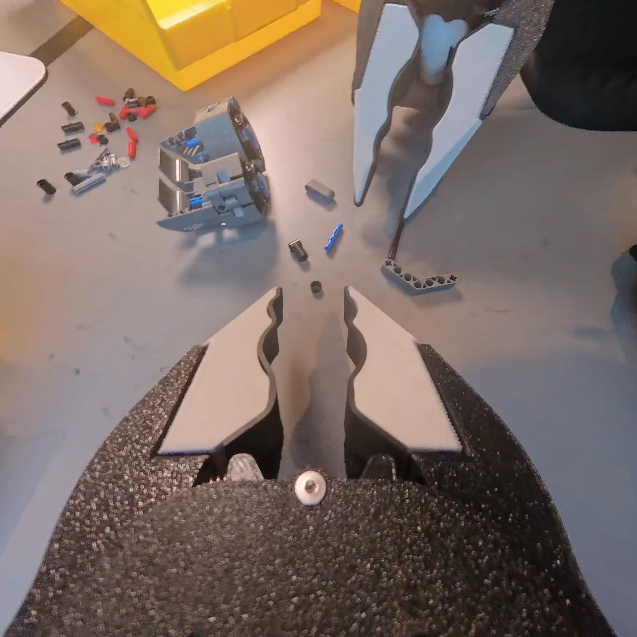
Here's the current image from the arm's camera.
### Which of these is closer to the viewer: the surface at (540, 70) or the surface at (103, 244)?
The surface at (103, 244).

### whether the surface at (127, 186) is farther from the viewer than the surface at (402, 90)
Yes.

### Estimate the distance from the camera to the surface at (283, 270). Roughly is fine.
7 inches.

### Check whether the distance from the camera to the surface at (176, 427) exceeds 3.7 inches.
No.

